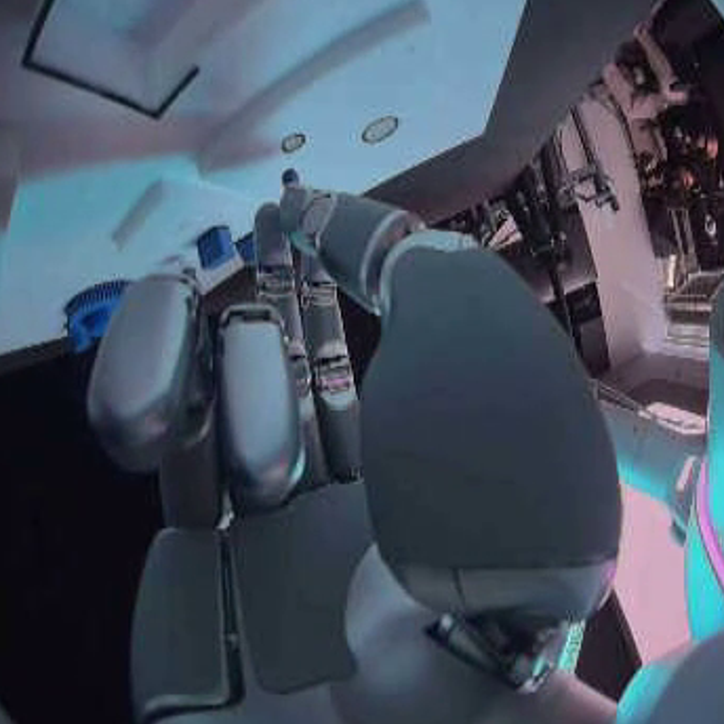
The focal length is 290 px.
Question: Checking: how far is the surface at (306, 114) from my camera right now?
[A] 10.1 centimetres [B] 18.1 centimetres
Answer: A

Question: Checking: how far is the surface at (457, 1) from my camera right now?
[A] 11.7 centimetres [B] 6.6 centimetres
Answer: B

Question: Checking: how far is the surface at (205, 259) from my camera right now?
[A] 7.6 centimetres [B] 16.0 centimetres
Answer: B

